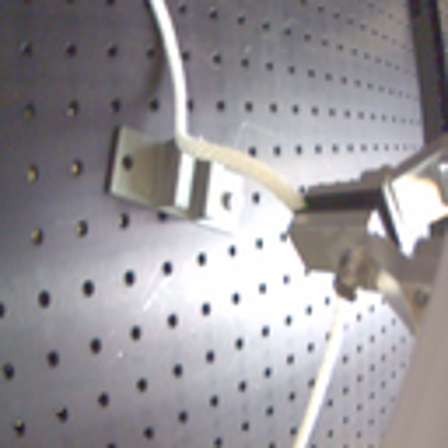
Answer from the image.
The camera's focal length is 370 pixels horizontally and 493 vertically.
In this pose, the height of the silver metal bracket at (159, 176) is 3 cm.
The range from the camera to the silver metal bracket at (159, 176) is 21 cm.
